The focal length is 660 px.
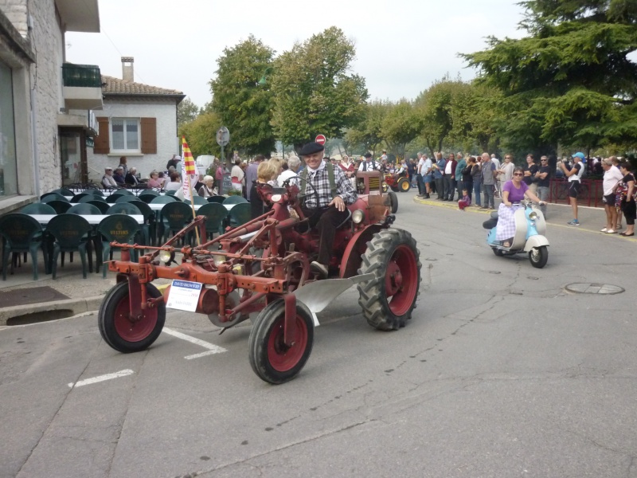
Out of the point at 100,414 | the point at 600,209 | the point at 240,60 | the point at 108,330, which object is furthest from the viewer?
the point at 240,60

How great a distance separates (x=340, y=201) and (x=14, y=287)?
17.6 ft

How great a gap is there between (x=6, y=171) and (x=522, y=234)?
10.1 meters

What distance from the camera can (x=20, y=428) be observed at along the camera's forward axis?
465 cm

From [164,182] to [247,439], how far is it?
729 inches

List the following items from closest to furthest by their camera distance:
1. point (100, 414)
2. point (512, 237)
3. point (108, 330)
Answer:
1. point (100, 414)
2. point (108, 330)
3. point (512, 237)

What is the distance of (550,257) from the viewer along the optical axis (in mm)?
12289

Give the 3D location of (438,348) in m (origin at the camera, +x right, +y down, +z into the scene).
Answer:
(1.18, 1.08, 6.48)

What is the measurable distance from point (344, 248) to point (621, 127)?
17194mm

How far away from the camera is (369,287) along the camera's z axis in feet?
21.9

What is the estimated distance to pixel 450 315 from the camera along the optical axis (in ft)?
26.1

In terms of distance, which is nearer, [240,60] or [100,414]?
[100,414]

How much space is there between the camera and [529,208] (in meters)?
11.8

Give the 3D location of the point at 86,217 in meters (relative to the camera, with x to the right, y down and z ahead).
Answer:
(-3.75, -0.35, 10.60)

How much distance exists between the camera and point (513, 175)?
1237 centimetres

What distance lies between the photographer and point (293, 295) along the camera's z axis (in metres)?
5.32

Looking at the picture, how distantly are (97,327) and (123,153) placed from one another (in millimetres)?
28208

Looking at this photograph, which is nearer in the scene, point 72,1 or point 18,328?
point 18,328

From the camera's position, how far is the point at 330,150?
226 ft

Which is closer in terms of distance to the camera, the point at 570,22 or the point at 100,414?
the point at 100,414

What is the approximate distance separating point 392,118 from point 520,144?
34.0m

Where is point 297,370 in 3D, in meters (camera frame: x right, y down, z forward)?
(-0.18, 1.10, 5.49)

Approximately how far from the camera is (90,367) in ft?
19.7
